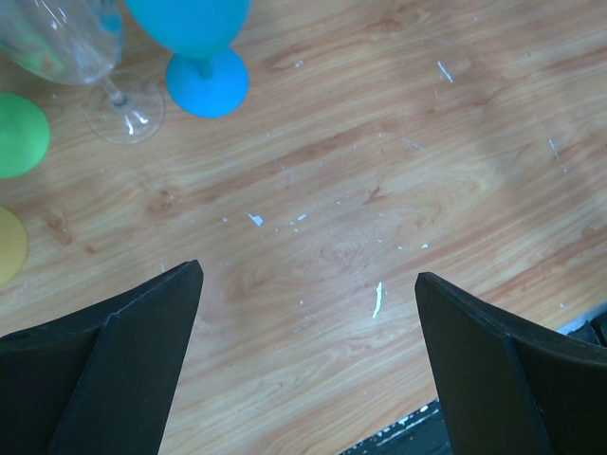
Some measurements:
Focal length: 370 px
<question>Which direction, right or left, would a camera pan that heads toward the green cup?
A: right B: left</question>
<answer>B</answer>
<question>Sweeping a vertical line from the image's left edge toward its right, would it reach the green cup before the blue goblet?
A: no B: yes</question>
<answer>B</answer>
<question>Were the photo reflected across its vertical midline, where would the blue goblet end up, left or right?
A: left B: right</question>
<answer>B</answer>
